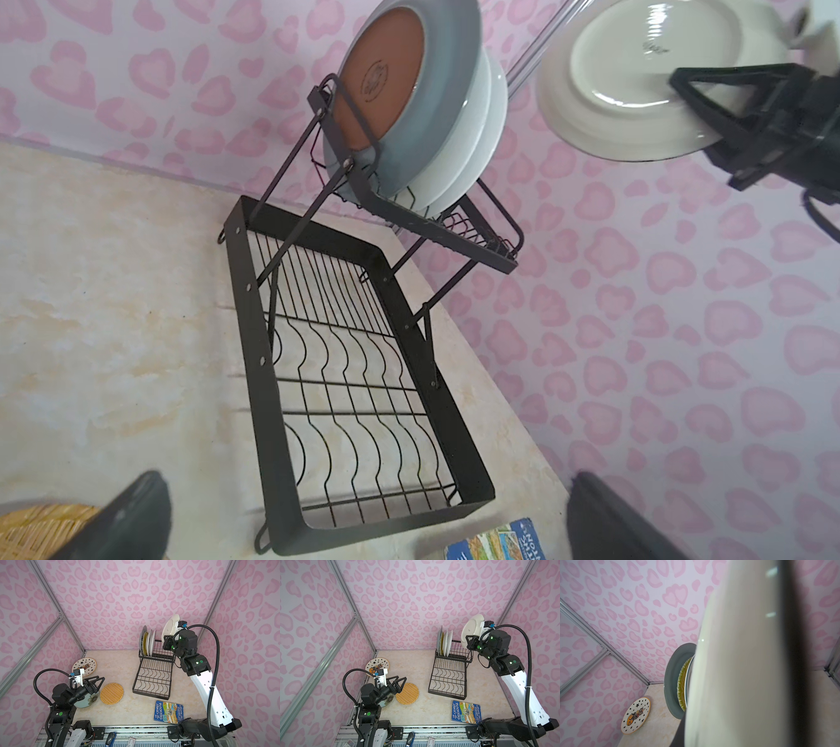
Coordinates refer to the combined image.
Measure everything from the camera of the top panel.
In this camera frame, is the teal-grey plate at (450, 47) above or below where the gripper is pointing, i.e. should it move up or down?
=> In the picture, up.
am i left of the teal-grey plate at (450, 47)
=> Yes
Can you tell how far the teal-grey plate at (450, 47) is from the camera? I need it in centimetres.
=> I'd estimate 35.6cm.
